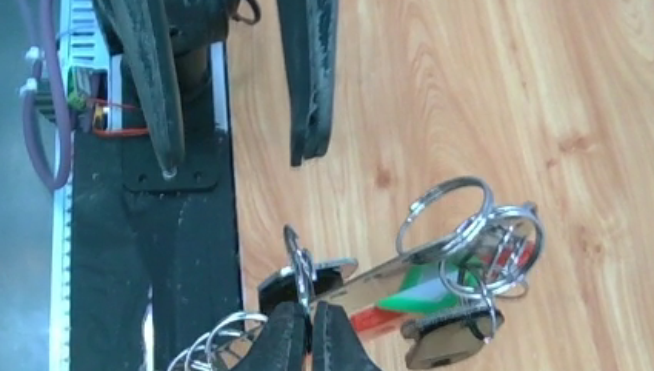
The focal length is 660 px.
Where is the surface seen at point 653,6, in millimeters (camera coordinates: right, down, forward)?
(302, -164, 634)

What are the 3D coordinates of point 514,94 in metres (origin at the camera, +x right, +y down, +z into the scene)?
(0.158, -0.076, 0.571)

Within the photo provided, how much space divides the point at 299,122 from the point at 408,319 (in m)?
0.049

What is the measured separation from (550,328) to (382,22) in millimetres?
290

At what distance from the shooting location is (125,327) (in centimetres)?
44.2

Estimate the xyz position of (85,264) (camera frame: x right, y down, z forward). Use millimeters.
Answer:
(-170, 56, 457)

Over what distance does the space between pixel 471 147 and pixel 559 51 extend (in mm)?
134

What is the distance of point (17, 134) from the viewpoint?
49.2cm

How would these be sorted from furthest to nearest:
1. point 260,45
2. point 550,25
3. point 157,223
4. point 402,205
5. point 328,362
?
point 550,25, point 260,45, point 402,205, point 157,223, point 328,362

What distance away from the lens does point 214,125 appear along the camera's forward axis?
51.5 centimetres

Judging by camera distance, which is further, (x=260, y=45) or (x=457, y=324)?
(x=260, y=45)

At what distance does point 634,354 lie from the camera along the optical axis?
1.602ft

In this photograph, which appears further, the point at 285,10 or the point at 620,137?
the point at 620,137

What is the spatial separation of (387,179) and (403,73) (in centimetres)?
10.1

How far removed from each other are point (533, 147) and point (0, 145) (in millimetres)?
418

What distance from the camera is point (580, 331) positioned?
0.490 metres

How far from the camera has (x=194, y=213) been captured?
485 millimetres

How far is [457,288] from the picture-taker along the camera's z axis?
0.441 ft

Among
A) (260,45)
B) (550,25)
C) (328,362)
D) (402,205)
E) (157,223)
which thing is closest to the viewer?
(328,362)

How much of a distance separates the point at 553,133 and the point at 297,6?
479mm

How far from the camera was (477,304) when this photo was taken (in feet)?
0.450

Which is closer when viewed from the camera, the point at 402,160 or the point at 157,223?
the point at 157,223

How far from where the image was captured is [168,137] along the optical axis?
0.397 feet
